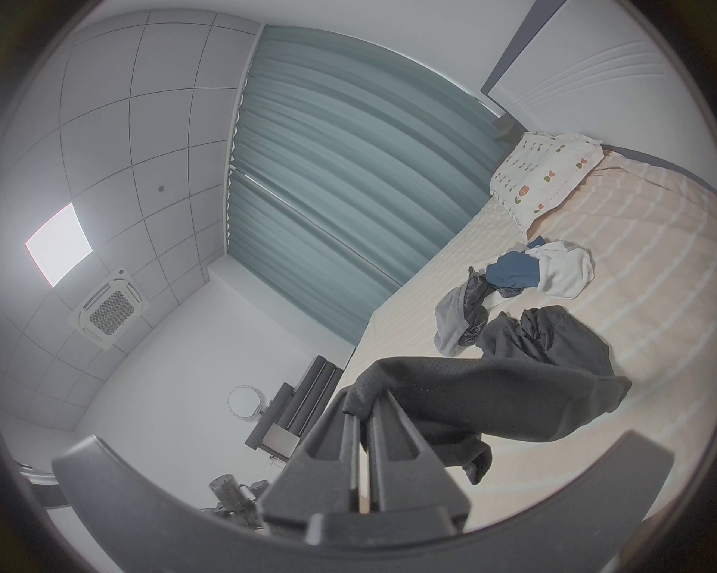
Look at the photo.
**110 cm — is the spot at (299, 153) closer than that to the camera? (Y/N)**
N

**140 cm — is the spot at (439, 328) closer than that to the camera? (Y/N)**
Y

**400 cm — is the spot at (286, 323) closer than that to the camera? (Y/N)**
Y

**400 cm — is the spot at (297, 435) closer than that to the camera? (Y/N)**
Y

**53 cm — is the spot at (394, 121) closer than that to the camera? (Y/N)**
N

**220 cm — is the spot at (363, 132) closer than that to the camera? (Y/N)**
Y

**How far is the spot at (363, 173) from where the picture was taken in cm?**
149 cm

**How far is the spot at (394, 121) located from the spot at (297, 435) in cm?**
353 cm

